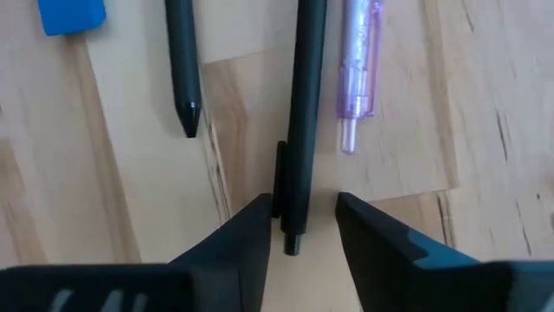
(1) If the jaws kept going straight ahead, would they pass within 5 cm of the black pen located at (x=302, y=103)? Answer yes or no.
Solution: Yes
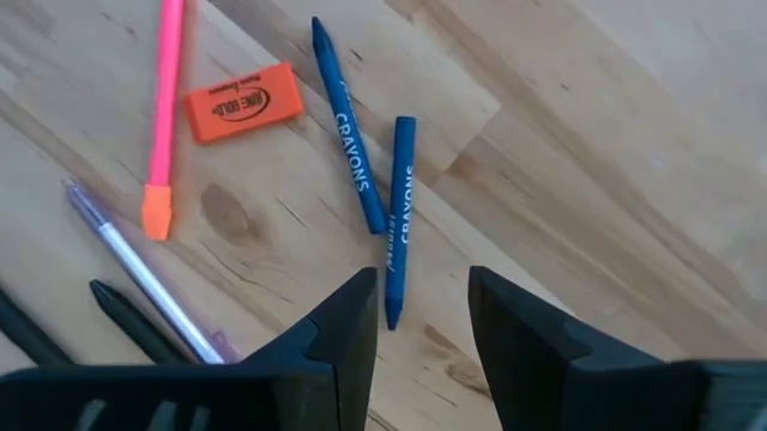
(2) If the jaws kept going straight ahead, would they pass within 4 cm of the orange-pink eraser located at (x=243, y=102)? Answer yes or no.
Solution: No
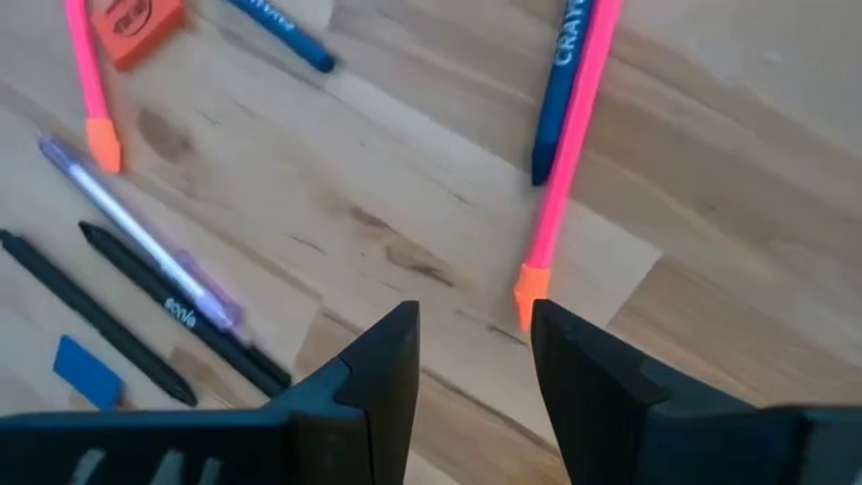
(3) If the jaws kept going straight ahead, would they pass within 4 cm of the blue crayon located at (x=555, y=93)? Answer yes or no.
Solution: No
